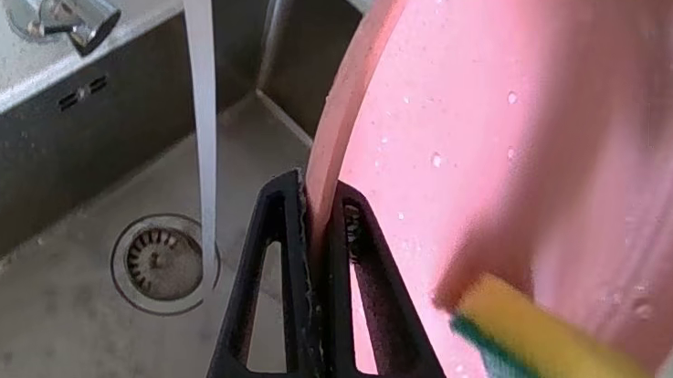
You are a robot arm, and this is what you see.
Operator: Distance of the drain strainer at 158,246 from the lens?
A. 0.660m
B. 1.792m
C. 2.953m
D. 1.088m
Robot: A
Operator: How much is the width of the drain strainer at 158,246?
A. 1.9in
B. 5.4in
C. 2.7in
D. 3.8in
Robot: D
